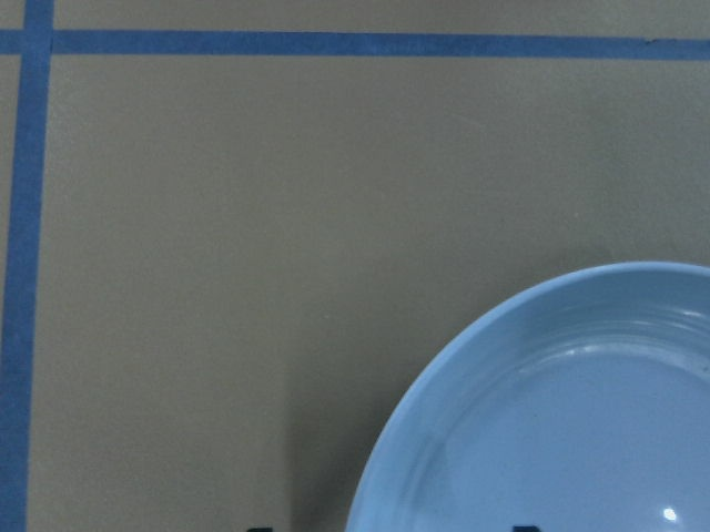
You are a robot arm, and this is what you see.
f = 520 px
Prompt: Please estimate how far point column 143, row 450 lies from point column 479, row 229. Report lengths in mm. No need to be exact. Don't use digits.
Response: One hundred thirty-five millimetres

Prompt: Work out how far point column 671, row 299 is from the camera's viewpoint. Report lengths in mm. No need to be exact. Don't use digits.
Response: One hundred sixty-seven millimetres

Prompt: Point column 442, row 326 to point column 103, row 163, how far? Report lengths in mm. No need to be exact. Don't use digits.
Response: One hundred twenty-nine millimetres

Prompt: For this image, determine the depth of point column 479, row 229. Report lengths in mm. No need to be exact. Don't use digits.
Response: One hundred eighty-seven millimetres

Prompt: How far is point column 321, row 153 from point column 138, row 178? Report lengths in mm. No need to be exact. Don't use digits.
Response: Sixty-four millimetres

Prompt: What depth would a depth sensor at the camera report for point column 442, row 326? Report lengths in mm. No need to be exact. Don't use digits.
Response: One hundred seventy-nine millimetres

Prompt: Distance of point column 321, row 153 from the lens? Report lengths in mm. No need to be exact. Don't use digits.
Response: One hundred eighty-six millimetres

